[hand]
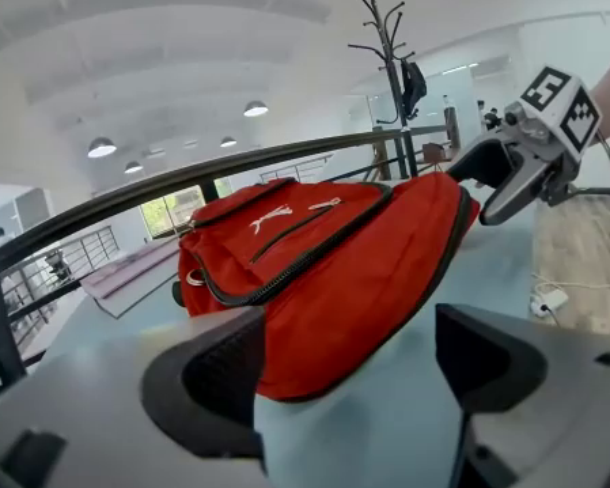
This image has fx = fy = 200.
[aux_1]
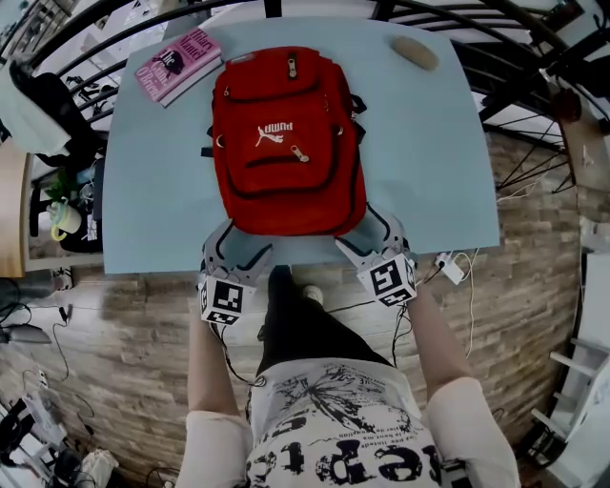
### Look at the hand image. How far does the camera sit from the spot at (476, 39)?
About 1.31m from the camera.

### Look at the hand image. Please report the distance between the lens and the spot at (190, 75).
That's 3.55m.

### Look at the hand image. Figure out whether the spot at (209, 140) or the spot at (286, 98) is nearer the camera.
The spot at (286, 98) is the nearer one.

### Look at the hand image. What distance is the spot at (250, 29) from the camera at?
Its depth is about 2.63m.

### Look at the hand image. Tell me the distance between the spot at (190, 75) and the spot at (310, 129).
roughly 3.29m

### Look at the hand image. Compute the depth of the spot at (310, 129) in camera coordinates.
I'd say 5.12m.

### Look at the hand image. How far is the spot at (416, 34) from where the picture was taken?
Looks like 1.78m.

